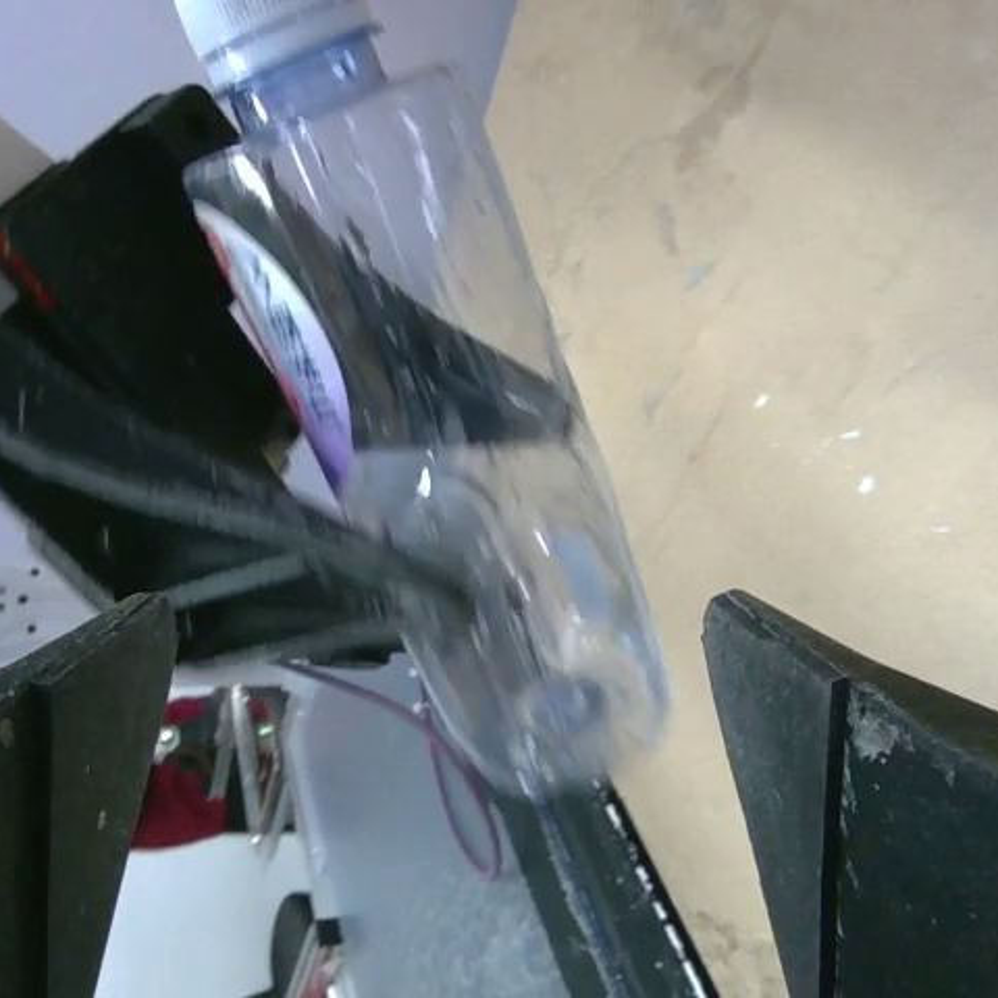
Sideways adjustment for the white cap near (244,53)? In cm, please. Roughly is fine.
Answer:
left by 3 cm
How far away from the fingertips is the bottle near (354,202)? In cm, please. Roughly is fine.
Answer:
7 cm
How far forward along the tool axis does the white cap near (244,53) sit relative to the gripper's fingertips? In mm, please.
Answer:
71 mm
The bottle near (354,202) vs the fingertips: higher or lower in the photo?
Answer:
higher
